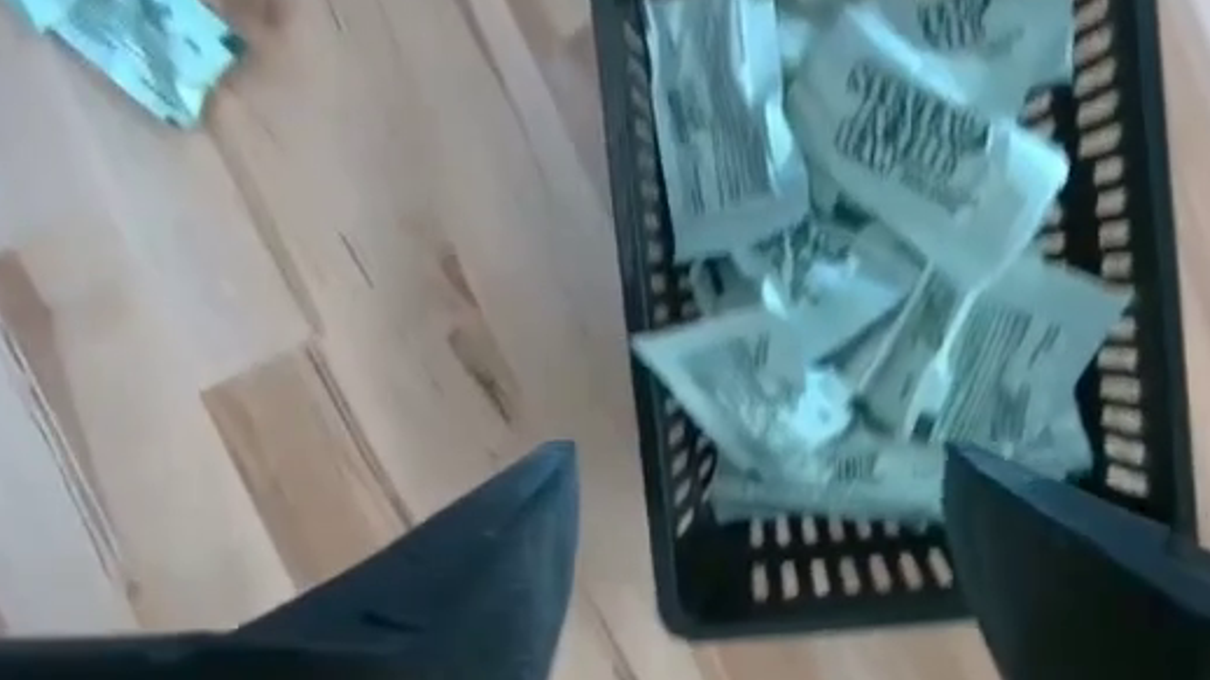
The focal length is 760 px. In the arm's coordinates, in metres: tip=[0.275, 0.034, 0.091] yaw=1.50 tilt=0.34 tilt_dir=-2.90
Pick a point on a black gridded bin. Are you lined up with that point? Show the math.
Black gridded bin: pixel (788, 573)
Spot straight below the gripper: (778, 414)
Error right in the image ≈ 0.002 m
Error up in the image ≈ -0.038 m
Image right, in the arm's axes = (cos(yaw), sin(yaw)) = (cos(1.50), sin(1.50)) = (0.071, 0.997)
Image up, in the arm's axes = (-sin(yaw), cos(yaw)) = (-0.997, 0.071)
Move = error right × image right + error up × image up = 0.002 × (0.071, 0.997) + (-0.038) × (-0.997, 0.071) = (0.038, -0.001) m
New position = tip + move = (0.275, 0.034) + (0.038, -0.001) = (0.313, 0.033) m
Length of the move = √(0.038² + (-0.001)²) = 0.038 m
Lined up (within 0.02 m)? 0.038 ≥ 0.02, so no
